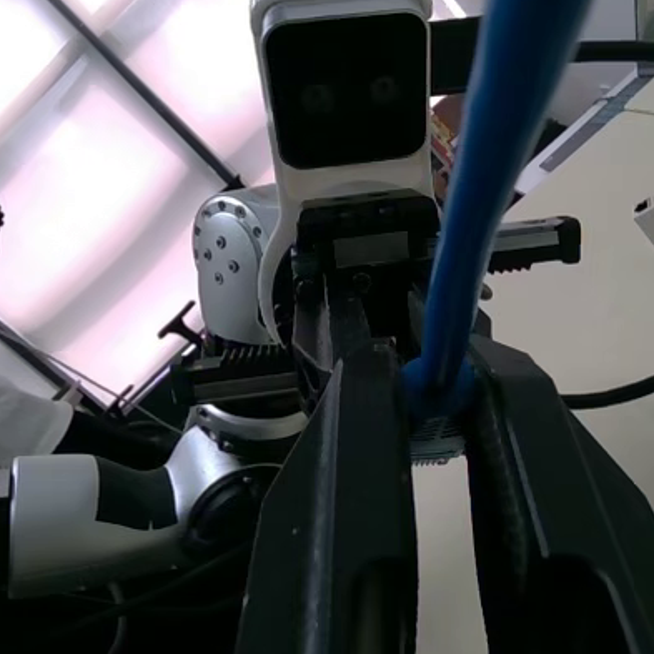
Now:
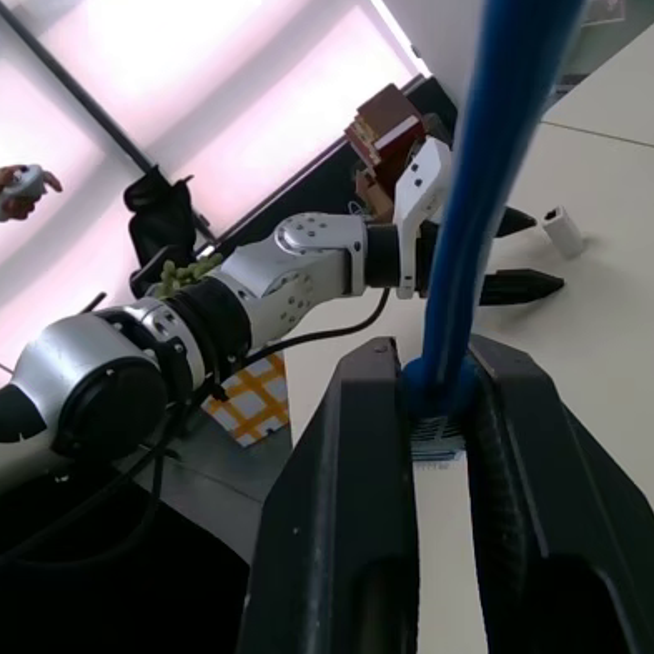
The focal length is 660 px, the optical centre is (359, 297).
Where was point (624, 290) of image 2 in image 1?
out of view
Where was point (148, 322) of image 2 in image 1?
moved
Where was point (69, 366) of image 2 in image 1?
moved
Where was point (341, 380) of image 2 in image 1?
on the gripper
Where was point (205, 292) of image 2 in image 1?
moved
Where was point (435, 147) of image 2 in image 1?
hidden
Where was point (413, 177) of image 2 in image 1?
hidden
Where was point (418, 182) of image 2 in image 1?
hidden
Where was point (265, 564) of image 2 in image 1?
on the gripper
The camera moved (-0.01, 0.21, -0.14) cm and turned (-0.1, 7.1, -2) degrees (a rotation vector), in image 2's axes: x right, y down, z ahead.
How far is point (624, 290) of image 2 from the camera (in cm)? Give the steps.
Same point in image 1: out of view, so can't triangulate
Depth: about 41.5 cm
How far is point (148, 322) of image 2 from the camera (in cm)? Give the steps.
Same point in image 1: it moved, so can't triangulate
Depth: about 38.9 cm
